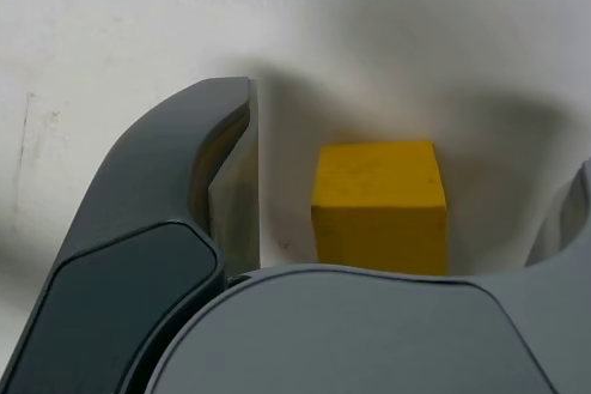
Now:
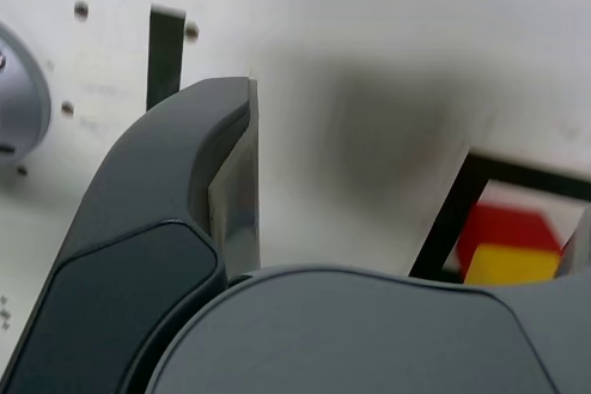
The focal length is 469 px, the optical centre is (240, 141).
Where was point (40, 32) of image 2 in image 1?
out of view
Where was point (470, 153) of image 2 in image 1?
hidden
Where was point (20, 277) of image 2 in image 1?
out of view
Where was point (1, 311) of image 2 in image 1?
out of view
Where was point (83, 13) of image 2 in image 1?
out of view
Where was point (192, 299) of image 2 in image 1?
on the gripper
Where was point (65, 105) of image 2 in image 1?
out of view
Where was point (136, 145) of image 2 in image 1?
on the gripper
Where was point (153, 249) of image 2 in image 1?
on the gripper
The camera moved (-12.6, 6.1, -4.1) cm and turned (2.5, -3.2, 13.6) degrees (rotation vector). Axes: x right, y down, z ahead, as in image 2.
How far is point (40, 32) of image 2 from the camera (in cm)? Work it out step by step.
In image 1: out of view, so can't triangulate
Depth by eye ~ 26.9 cm
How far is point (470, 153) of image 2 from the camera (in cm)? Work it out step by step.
In image 1: hidden, so can't triangulate
Depth by eye ~ 25.9 cm
